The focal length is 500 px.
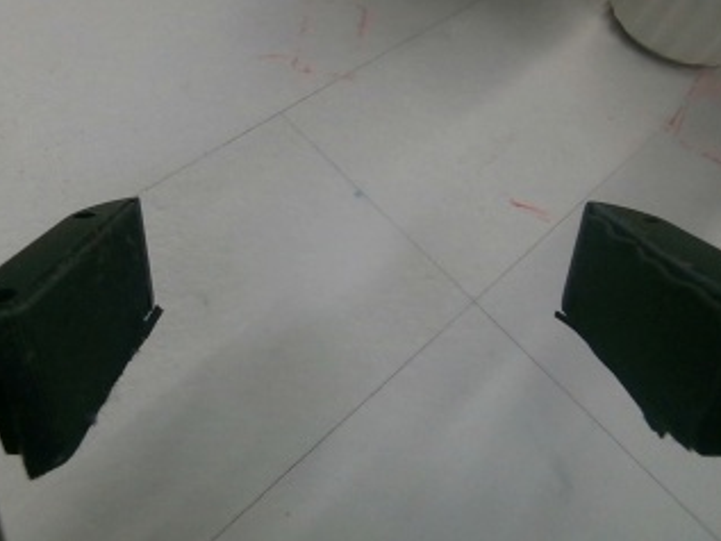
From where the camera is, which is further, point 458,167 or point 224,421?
point 458,167

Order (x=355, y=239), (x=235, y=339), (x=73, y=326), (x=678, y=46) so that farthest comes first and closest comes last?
(x=678, y=46)
(x=355, y=239)
(x=235, y=339)
(x=73, y=326)

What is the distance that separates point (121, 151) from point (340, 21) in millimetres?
102

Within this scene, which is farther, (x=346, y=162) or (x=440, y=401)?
(x=346, y=162)

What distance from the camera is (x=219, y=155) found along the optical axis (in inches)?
6.33

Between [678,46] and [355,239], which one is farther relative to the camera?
[678,46]

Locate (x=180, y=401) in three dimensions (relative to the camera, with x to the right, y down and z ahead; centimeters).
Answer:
(-4.7, 3.4, 12.4)

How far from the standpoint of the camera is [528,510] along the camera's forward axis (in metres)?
0.126

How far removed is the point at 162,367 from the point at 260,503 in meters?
0.043

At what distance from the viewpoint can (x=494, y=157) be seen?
178 mm

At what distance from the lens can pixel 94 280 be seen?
74mm

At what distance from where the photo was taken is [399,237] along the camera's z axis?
157mm

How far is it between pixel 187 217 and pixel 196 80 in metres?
0.058

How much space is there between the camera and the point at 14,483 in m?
0.110

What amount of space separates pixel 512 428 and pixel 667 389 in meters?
0.064

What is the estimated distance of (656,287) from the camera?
7.7cm

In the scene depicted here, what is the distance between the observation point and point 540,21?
21.6cm

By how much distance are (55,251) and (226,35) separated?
0.476 feet

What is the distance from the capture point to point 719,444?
7.2cm

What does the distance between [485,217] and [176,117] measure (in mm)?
110

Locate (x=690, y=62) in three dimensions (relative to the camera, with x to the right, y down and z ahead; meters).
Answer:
(0.131, -0.083, 0.206)

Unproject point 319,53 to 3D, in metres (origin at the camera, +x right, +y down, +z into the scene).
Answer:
(-0.016, -0.084, 0.189)

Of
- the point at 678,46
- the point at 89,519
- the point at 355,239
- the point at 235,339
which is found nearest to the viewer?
the point at 89,519
